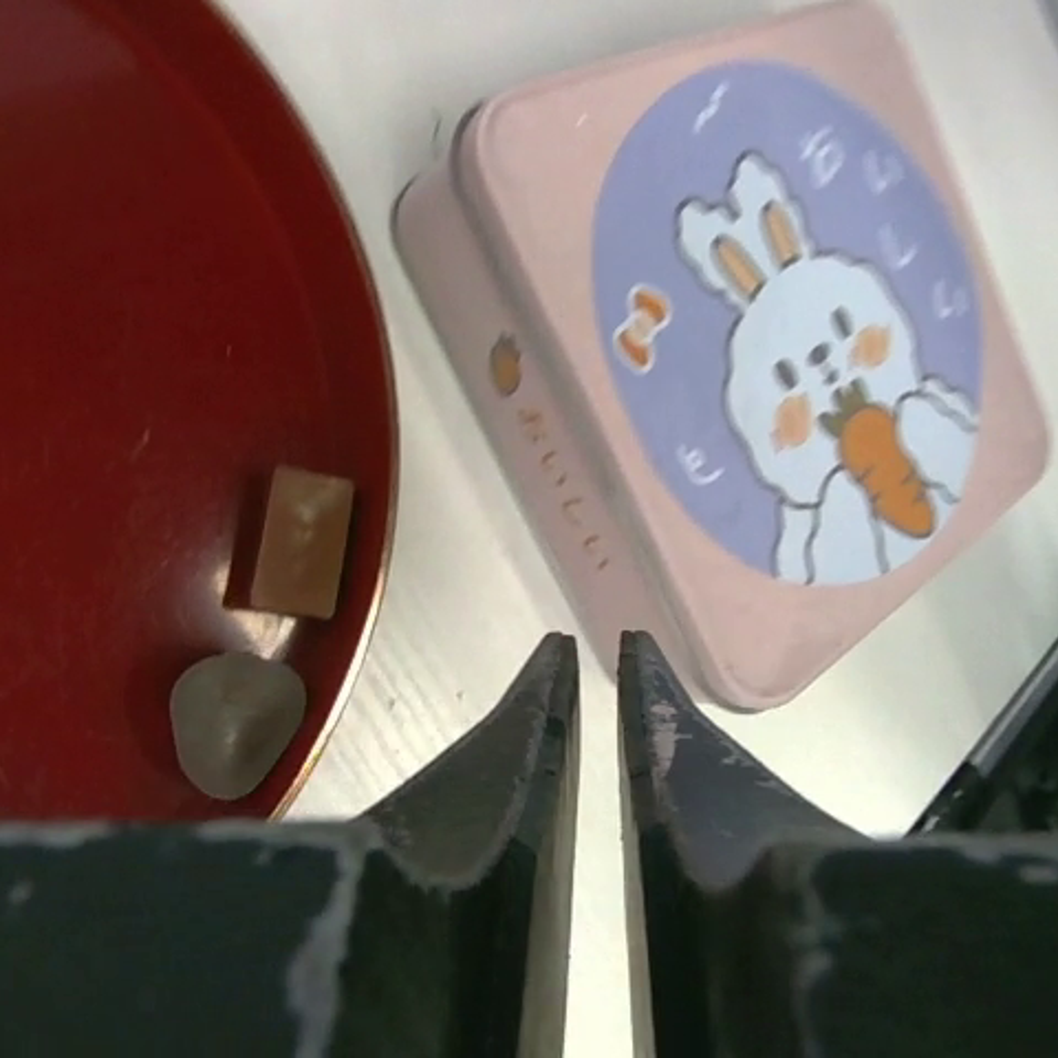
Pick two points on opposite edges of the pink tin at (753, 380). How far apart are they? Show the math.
True size ~ 17.9 cm
Opposite edges: (612, 62), (865, 632)
Size in the image = sqrt((865 - 612)**2 + (632 - 62)**2) = 624 px
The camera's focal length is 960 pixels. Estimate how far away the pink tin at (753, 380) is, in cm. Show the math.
Depth = focal length * true size / size in the image = 960 * 17.9 / 624 = 27.5 cm
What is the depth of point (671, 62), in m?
0.267
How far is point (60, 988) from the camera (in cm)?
3.1
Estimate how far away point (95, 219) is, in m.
0.236
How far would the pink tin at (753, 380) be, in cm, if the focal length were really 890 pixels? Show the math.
Depth = focal length * true size / size in the image = 890 * 17.9 / 624 = 25.5 cm
